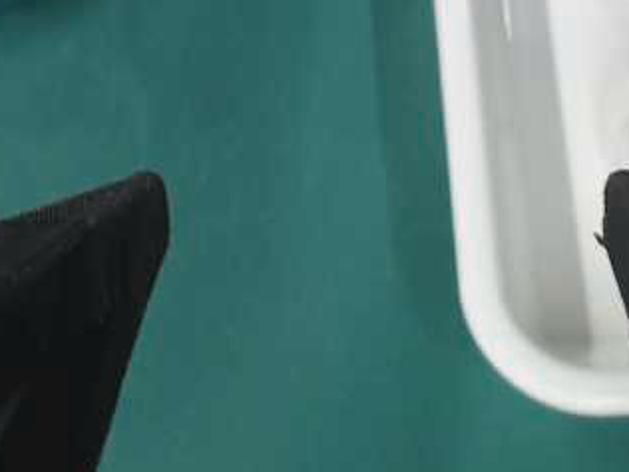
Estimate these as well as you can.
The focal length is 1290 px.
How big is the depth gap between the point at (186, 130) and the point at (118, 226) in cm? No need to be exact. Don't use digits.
Twenty-two centimetres.
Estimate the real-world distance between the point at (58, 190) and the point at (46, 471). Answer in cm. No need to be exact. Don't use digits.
Twenty-three centimetres.
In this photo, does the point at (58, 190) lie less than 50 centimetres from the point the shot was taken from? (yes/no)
Yes.
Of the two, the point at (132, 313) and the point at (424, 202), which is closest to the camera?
The point at (132, 313).
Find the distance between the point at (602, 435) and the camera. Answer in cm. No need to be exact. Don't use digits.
Thirty-three centimetres.
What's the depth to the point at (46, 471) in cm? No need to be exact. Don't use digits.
Thirteen centimetres.
